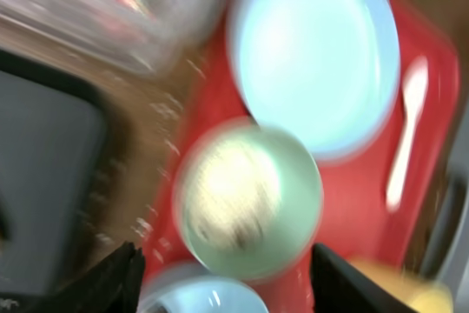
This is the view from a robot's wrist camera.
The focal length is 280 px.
Q: If a printed copy of the photo were rotated by 180 degrees once, where would the round pale blue plate @ column 315, row 47 be, left or right?
A: Left.
Q: If the round pale blue plate @ column 315, row 47 were pushed a little toward the right edge of the frame, would it get farther from the centre?
A: Yes.
Q: If I nudge the white plastic spoon @ column 415, row 79 horizontally to increase its separation from the gripper, does it move right or left?
A: Right.
Q: Which side of the gripper, right or left, faces away from the white plastic spoon @ column 415, row 79 in the camera image?
A: Left.
